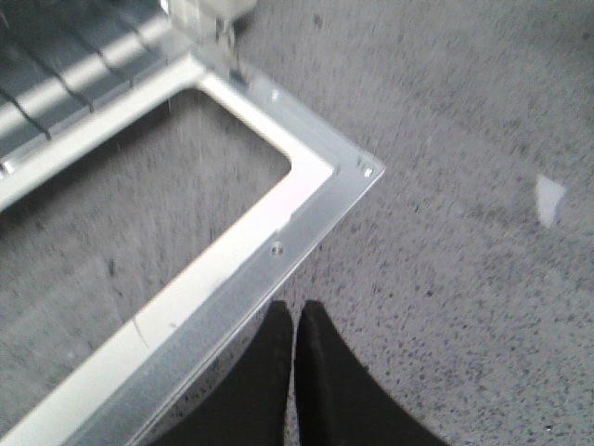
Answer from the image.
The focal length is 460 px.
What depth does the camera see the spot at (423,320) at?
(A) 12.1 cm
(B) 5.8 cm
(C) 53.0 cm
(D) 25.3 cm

(D) 25.3 cm

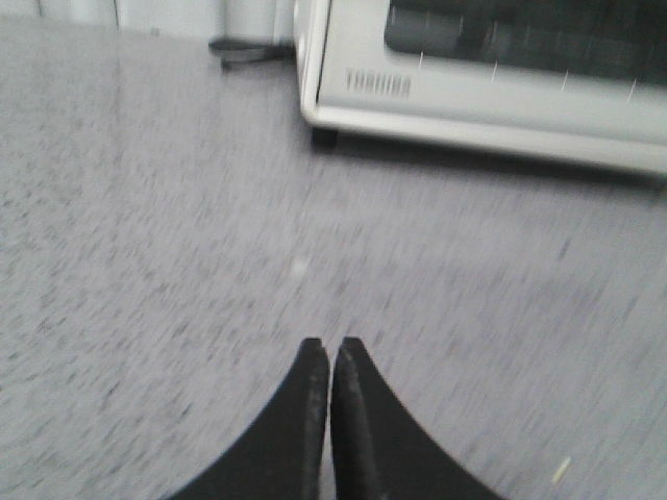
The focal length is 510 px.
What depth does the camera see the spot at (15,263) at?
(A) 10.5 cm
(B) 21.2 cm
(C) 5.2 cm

(B) 21.2 cm

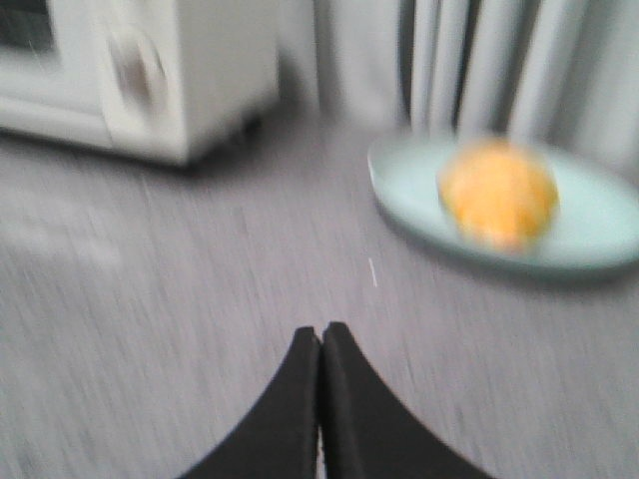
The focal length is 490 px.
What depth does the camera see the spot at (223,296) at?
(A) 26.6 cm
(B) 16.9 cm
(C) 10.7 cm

(A) 26.6 cm

